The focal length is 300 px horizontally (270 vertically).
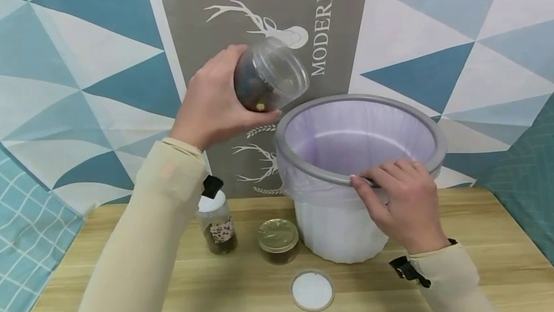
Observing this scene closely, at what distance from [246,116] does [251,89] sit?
36 mm

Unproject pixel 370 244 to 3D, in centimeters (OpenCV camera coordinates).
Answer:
(17.4, 18.2, 55.3)

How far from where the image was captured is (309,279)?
0.58 metres

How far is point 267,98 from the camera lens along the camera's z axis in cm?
36.3

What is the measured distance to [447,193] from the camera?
0.75 metres

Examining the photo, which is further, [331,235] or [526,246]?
[526,246]

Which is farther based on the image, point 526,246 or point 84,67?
point 526,246

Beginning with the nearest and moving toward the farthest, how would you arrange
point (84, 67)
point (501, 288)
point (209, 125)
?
1. point (209, 125)
2. point (84, 67)
3. point (501, 288)

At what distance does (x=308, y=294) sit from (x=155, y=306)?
1.111 feet

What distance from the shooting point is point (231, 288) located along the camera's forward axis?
56.3 centimetres

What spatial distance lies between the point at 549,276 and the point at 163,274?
0.69 m

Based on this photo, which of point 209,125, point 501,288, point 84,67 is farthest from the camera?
point 501,288

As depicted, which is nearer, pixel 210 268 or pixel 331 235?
pixel 331 235

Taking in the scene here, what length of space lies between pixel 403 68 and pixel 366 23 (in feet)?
0.38

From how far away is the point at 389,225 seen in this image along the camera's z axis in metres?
0.37

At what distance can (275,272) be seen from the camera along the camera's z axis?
0.59 m

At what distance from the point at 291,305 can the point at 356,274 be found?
0.475ft

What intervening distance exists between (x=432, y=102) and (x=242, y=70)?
405 mm

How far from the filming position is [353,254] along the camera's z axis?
565mm

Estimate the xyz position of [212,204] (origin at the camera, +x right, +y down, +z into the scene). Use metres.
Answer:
(-0.114, 0.094, 0.533)

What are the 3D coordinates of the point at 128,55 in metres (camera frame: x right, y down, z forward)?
(-0.235, -0.176, 0.486)

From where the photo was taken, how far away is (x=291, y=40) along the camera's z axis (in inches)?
19.10

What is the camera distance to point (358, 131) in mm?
607
